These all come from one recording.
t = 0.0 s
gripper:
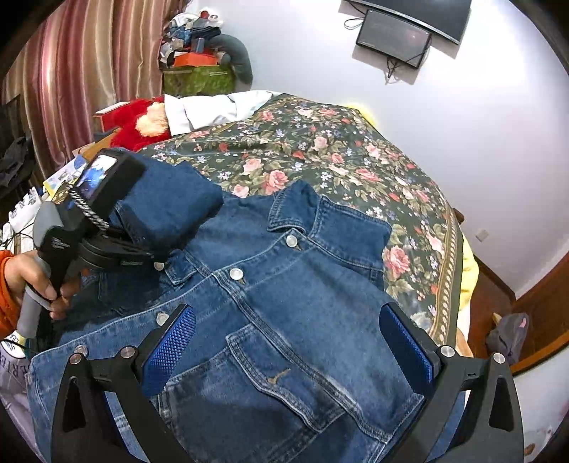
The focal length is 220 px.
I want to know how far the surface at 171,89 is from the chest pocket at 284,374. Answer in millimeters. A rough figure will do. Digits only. 1825
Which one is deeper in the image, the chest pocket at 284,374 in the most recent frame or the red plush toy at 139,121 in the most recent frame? red plush toy
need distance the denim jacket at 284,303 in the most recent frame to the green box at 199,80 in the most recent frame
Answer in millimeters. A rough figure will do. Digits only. 1557
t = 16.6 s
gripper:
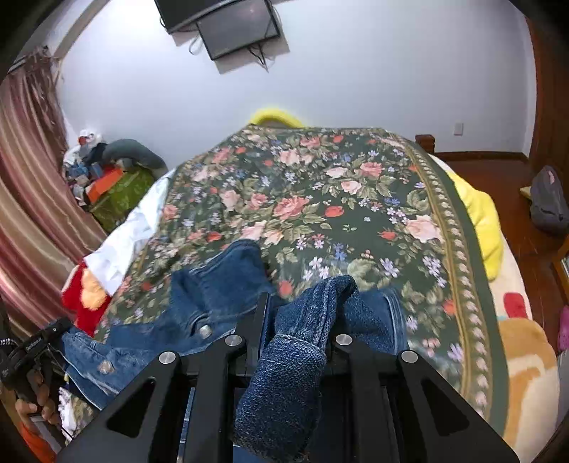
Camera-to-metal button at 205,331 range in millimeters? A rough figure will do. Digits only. 274
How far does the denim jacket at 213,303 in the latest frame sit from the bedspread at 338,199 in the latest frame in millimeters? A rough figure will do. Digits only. 245
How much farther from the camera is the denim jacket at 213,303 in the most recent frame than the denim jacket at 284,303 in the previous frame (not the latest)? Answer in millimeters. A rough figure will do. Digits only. 41
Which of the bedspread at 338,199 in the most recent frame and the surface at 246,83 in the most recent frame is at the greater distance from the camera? surface at 246,83 in the most recent frame
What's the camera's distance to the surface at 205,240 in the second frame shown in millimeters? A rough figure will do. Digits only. 428
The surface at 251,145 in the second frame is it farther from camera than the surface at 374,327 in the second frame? yes
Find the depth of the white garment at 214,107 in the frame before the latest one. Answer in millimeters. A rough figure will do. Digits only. 582
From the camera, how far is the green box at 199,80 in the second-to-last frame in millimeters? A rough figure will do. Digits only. 1104
